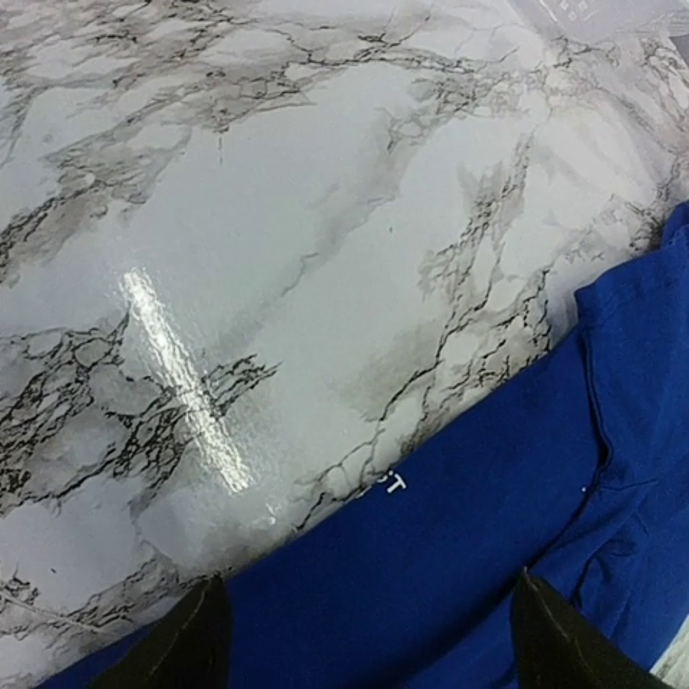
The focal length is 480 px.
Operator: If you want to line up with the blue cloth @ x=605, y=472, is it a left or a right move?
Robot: Right
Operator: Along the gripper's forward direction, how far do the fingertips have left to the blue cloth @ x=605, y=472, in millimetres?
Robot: 101 mm
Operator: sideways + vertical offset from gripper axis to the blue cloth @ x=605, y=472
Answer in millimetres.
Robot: 111 mm right; 49 mm down
